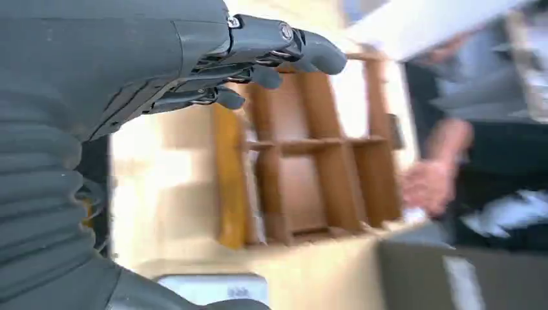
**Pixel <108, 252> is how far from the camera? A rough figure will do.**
0.26 m

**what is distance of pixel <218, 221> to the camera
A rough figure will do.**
0.32 m

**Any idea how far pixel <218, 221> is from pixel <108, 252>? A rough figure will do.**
0.11 m

